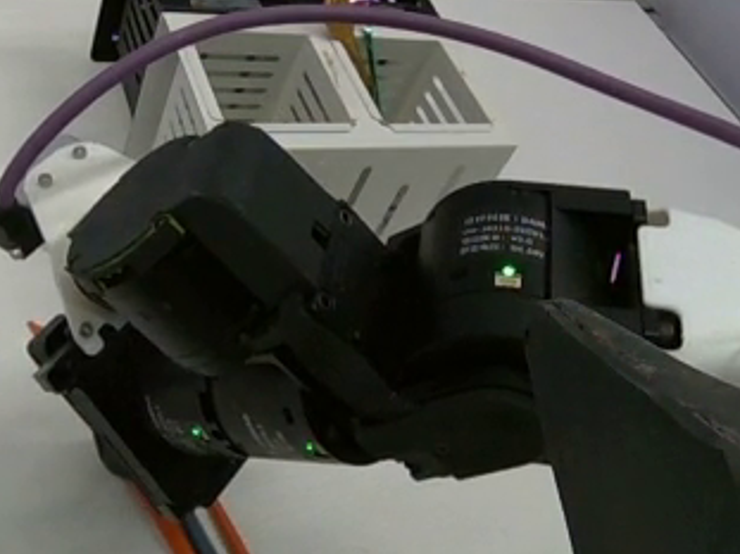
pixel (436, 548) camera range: 511 millimeters
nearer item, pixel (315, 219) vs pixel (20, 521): Pixel (315, 219)
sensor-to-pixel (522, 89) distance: 816 millimeters
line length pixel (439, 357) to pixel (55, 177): 173 millimeters
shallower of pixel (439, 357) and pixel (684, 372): Pixel (684, 372)
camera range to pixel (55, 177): 346 millimeters
